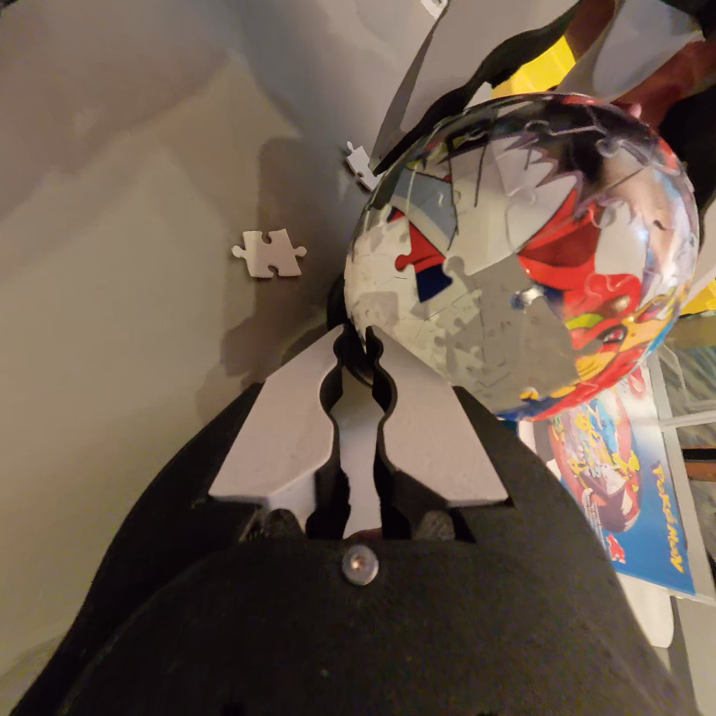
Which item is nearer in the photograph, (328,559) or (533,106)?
(328,559)

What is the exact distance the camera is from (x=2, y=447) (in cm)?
9.3

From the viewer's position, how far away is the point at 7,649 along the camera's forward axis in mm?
84

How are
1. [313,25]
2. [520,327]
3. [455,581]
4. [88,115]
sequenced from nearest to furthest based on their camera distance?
1. [455,581]
2. [520,327]
3. [88,115]
4. [313,25]

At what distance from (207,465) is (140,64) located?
205mm

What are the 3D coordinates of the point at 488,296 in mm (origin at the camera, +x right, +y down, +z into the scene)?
(37, -18, 86)

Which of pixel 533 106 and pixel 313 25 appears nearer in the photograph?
pixel 533 106

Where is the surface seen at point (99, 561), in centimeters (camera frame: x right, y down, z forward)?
(-8.4, 6.6, 9.8)

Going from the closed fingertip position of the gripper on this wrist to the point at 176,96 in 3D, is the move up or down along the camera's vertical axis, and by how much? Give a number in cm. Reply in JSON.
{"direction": "up", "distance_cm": 12.2}

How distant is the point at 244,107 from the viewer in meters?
0.180

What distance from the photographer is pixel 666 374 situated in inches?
115.99

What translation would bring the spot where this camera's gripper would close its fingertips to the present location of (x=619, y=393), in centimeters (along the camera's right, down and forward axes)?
(20.6, 4.3, 8.4)

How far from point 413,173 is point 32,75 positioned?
0.544ft

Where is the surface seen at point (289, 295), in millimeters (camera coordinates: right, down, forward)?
(-37, -34, 162)

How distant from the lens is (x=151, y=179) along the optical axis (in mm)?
139

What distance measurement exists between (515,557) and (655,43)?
0.585ft

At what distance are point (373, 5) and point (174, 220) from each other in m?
0.345

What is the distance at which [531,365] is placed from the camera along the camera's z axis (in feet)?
0.296

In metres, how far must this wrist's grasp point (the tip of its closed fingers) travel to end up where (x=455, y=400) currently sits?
0.075

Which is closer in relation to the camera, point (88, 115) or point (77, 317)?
point (77, 317)

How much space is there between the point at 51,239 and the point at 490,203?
0.511ft

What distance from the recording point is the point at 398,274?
0.100 meters

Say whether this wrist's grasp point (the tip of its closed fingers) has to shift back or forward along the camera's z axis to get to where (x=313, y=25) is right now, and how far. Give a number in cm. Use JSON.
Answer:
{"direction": "forward", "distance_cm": 8.5}

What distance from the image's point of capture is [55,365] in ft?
0.344

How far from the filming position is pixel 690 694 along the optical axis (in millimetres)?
274

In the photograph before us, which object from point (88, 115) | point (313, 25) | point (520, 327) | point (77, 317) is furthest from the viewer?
point (313, 25)

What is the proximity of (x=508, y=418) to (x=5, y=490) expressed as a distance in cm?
16.6
